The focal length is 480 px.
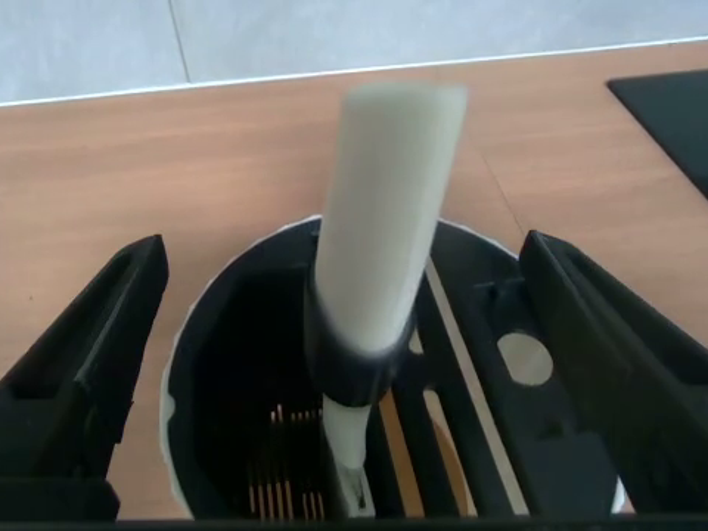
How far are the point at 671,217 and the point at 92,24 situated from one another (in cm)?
64.0

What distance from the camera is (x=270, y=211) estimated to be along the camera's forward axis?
0.461 m

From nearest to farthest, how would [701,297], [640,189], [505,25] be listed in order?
[701,297] → [640,189] → [505,25]

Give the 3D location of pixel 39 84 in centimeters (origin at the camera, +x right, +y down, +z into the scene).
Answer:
(-38.8, -22.3, 55.2)

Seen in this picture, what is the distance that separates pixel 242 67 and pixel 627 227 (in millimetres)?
473

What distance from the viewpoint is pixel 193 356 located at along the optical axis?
6.26 inches

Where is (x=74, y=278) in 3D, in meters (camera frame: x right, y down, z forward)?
(-0.244, 0.011, 0.396)

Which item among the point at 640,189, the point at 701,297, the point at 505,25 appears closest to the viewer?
the point at 701,297

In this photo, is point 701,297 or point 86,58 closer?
point 701,297

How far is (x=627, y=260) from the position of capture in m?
0.442

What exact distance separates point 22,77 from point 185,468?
0.614 meters

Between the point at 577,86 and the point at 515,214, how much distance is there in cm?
23.7

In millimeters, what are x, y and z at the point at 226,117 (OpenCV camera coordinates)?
(-150, -174, 548)

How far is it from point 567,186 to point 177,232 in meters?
0.399

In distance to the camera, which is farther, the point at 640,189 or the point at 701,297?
the point at 640,189

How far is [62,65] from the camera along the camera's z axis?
1.794ft

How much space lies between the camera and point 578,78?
61.9 cm

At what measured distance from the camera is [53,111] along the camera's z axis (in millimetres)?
534

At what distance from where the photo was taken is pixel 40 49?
52.7 cm

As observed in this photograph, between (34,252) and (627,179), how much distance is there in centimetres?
58.4

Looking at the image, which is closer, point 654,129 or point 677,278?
point 677,278

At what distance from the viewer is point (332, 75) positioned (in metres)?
0.612

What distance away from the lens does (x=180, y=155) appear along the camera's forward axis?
50.4 cm
